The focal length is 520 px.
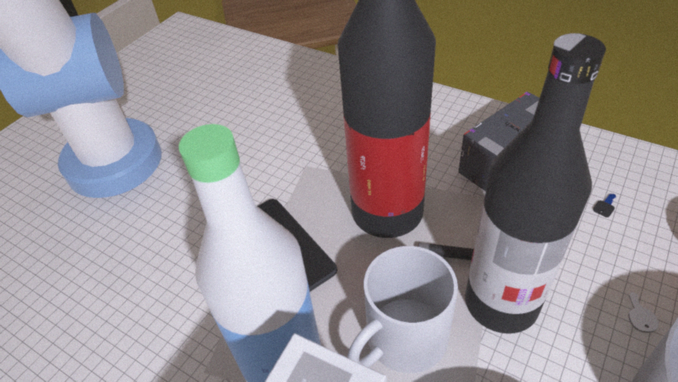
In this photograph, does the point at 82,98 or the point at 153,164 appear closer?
the point at 82,98

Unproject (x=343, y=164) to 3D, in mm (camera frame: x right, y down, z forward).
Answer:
(6, -35, 694)

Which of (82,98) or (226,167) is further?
(82,98)

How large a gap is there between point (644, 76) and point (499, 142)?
6.104ft

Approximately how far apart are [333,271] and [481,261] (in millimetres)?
173

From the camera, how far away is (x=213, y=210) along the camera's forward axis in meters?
0.304

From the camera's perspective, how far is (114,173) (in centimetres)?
66.3

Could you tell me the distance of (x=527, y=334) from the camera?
51.2cm

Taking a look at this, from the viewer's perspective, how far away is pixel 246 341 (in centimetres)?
37.7

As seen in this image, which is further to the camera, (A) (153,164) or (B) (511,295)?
(A) (153,164)

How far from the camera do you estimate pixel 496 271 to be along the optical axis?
45.1 centimetres

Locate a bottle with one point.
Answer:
(535, 195)

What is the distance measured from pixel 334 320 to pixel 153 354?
18.8 centimetres

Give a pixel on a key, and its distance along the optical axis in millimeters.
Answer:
[642, 316], 513 millimeters

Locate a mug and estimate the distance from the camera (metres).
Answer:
(408, 299), 0.543 metres

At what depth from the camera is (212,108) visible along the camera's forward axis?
79.9 cm

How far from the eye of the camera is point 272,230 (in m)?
0.341

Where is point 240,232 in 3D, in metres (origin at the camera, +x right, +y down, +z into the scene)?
(-0.061, 0.026, 0.320)

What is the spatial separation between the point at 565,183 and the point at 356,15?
21.6 centimetres

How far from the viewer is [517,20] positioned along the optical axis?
2445 millimetres
